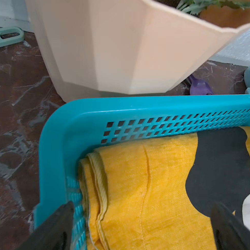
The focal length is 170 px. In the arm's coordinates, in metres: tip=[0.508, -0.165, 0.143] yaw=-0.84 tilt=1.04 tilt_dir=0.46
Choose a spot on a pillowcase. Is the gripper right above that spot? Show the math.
Pillowcase: pixel (151, 201)
Where the gripper would land: (106, 214)
Error right in the image ~ 0.052 m
Error up in the image ~ 0.012 m
Image right, in the arm's axes = (cos(yaw), sin(yaw)) = (cos(-0.84), sin(-0.84)) = (0.667, -0.745)
Image up, in the arm's axes = (-sin(yaw), cos(yaw)) = (0.745, 0.667)
Move = error right * image right + error up * image up = 0.052 * (0.667, -0.745) + 0.012 * (0.745, 0.667) = (0.044, -0.031) m
Target = tip + move = (0.508, -0.165) + (0.044, -0.031) = (0.552, -0.196) m
Distance to move = sqrt(0.044**2 + (-0.031)**2) = 0.054 m
Lined up (within 0.02 m)? 0.054 >= 0.02, so no
